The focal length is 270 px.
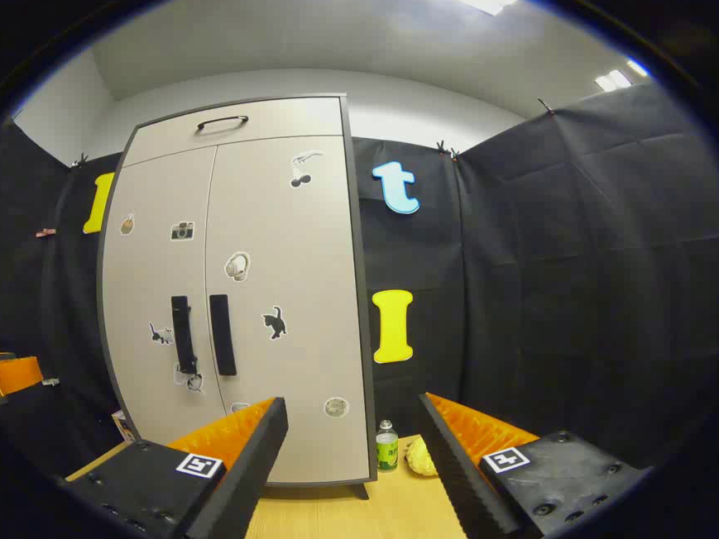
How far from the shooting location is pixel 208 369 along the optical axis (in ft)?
1.33

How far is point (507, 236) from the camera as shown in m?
0.89

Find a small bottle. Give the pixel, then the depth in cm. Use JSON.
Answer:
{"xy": [387, 445], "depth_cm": 57.5}

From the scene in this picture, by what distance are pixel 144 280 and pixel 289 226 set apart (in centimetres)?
33.1

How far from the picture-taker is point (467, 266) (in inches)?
42.33

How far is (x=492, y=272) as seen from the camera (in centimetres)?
94.7

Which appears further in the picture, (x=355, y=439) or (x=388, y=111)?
(x=388, y=111)

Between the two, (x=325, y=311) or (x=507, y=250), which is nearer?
(x=325, y=311)

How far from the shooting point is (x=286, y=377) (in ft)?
1.35

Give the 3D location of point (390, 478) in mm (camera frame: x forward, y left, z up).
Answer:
(523, -100, -668)

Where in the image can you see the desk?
(387, 514)

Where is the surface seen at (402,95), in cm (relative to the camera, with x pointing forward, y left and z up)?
(132.3, -28.6, 125.6)

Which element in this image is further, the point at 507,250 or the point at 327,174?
the point at 507,250

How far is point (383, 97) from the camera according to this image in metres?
1.27

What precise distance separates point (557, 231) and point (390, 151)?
848 mm

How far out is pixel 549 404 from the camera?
24.14 inches

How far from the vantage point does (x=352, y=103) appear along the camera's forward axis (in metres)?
1.20

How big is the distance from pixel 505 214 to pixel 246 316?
0.95 metres

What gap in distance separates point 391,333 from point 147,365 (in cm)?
85.9
